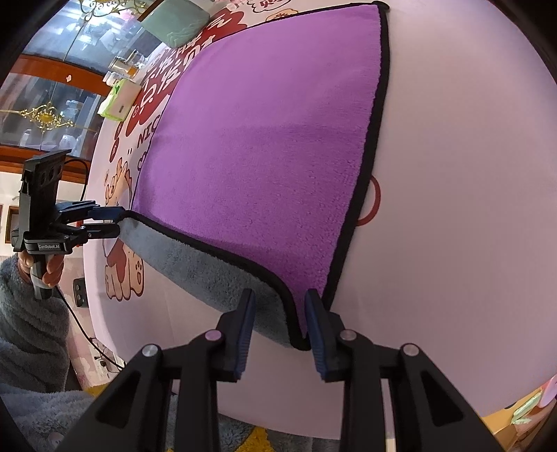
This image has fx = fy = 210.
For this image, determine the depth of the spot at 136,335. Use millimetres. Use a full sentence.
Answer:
From the lens, the spot at 136,335 is about 255 mm away.
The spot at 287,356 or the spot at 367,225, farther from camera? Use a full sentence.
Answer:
Ranking the spot at 287,356 and the spot at 367,225 by depth, the farther comes out as the spot at 287,356.
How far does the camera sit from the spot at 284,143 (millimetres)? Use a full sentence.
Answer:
The camera depth at the spot at 284,143 is 146 mm.
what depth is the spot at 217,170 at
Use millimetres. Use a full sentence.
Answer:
The distance from the camera to the spot at 217,170 is 175 mm.
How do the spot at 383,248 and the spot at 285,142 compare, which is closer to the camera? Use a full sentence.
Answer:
For the spot at 383,248 versus the spot at 285,142, closer to the camera is the spot at 383,248.
